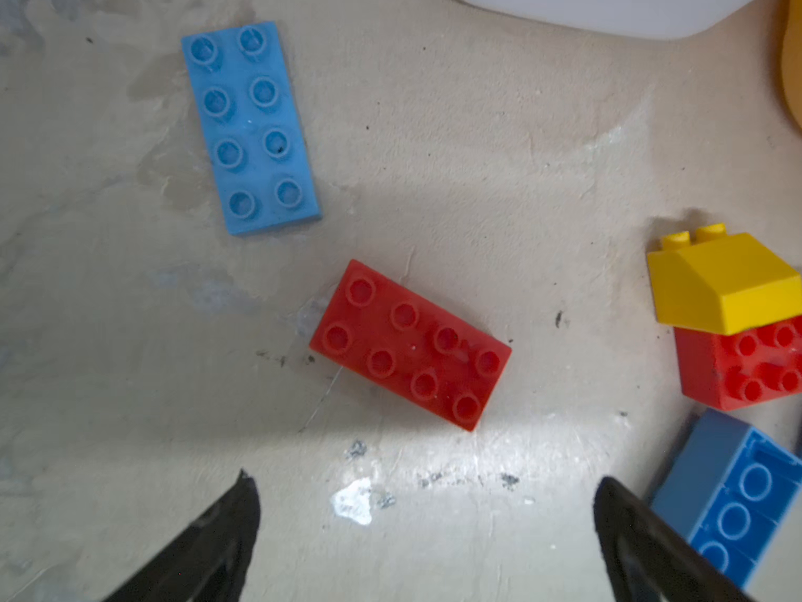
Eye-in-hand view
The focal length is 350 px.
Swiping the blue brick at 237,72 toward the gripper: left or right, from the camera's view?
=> right
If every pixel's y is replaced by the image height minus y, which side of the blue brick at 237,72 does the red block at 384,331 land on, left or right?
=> right
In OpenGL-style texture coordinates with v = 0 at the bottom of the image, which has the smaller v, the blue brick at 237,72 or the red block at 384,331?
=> the red block
